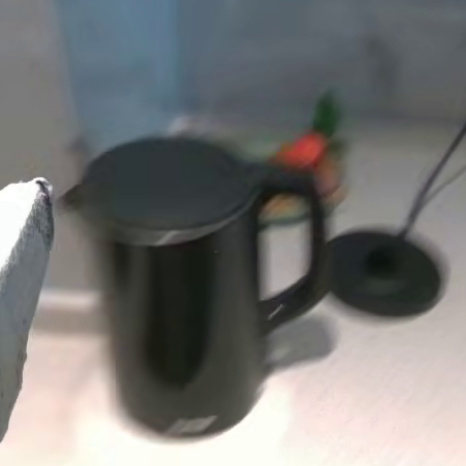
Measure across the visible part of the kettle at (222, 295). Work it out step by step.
Real size ≈ 24.2 cm
Endpoints: (177, 136), (253, 405)
Apparent size = √((253 − 177)² + (405 − 136)²) = 280 px
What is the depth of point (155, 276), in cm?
46.5
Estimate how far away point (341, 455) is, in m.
0.563
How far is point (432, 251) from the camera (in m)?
0.752
